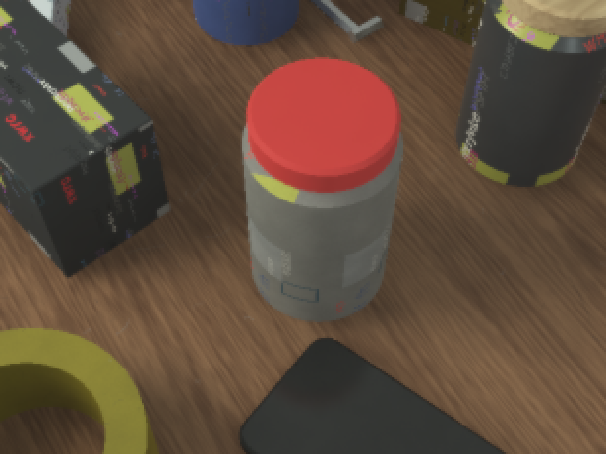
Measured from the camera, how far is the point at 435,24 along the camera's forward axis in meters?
0.583

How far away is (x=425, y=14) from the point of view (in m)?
0.582

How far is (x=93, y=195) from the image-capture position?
45.0 centimetres

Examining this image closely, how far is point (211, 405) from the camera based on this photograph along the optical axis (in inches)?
17.33

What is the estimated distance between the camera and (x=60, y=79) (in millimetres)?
456

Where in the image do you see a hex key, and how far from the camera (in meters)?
(343,18), 0.581 meters

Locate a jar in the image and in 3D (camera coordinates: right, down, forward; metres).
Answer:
(545, 52), at (0.113, -0.081, 0.428)

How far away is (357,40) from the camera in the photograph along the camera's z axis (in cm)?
57.6

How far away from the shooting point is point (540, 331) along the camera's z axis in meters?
0.465

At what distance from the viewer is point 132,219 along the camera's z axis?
486 millimetres
